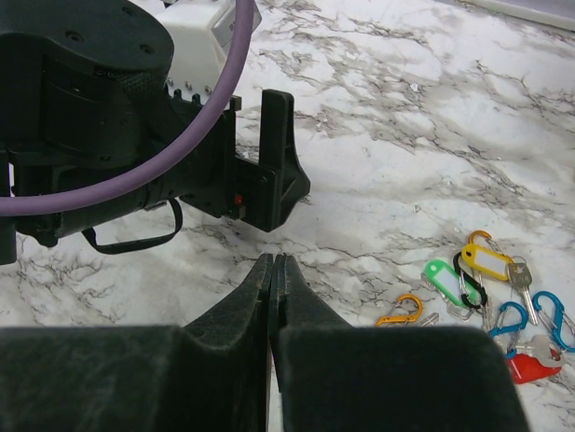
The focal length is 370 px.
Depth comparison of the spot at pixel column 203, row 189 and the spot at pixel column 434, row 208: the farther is the spot at pixel column 434, row 208.
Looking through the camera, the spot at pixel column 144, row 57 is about 0.151 metres away.
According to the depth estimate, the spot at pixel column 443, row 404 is 0.030 metres from the camera.
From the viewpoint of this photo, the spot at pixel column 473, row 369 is 0.031 metres away.
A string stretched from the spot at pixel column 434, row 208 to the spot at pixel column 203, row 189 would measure 0.219 metres.
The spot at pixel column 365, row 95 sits 0.413 metres from the camera.
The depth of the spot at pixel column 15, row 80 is 0.136 metres.
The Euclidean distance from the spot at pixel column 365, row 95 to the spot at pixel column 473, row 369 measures 0.416 metres.
